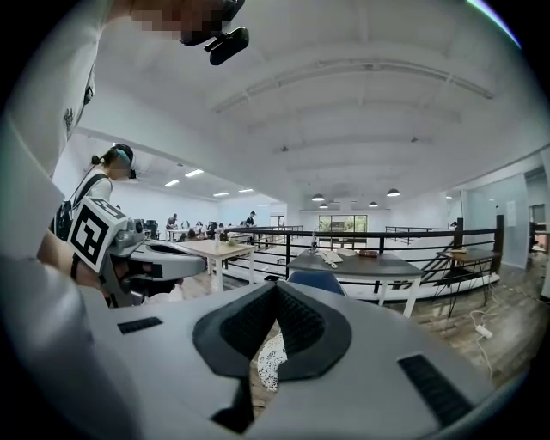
Do you see a blue chair anywhere? (Y/N)
Y
the depth at point (229, 278)?
2.45 m
